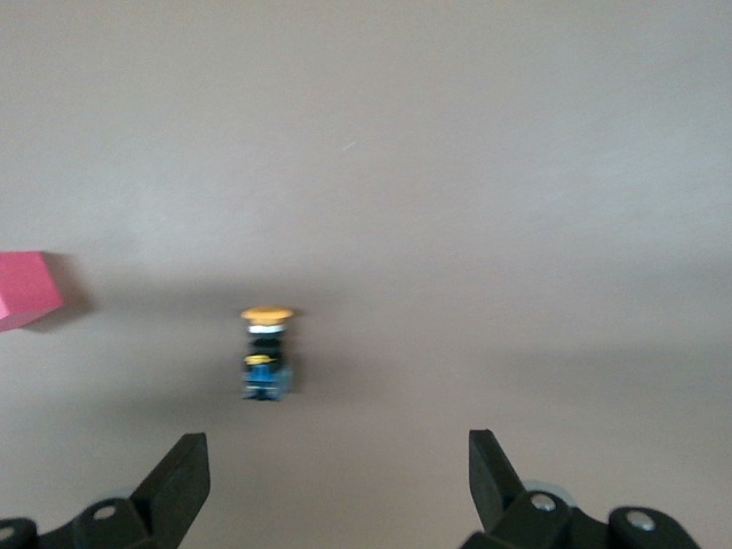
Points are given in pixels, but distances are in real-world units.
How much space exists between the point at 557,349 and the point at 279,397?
0.803 feet

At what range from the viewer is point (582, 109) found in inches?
13.89

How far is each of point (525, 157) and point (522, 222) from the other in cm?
5.3

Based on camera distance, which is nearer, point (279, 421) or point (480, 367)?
point (480, 367)

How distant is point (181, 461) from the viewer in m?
0.128

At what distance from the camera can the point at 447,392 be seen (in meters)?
0.387

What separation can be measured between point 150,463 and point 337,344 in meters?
0.225

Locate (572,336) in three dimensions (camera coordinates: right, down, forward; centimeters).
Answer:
(17.1, 5.1, 37.1)

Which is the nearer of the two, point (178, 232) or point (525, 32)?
point (525, 32)

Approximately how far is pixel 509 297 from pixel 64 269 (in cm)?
41.2

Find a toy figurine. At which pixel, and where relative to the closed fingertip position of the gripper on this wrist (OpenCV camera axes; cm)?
(267, 356), offset (-7.7, 0.9, 21.7)

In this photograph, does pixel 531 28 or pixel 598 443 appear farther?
pixel 598 443

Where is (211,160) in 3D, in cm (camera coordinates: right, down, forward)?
(-14.0, -10.3, 39.2)

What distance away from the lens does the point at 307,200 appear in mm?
385

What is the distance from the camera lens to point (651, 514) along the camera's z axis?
0.311 ft

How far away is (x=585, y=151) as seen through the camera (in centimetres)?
35.6

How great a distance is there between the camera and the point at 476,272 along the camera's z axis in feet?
1.230

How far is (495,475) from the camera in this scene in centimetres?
11.8
